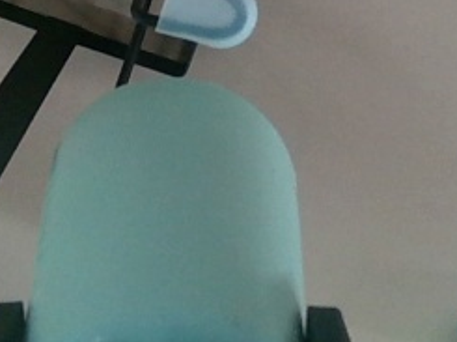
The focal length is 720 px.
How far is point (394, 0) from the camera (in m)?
0.342
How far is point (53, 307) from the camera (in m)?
0.140
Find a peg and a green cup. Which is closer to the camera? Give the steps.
Peg: at (211, 8), depth: about 18.9 cm
Green cup: at (163, 311), depth: about 12.9 cm
Compare the depths: 12.9 < 18.9
Closer: green cup
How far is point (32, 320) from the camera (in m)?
0.144
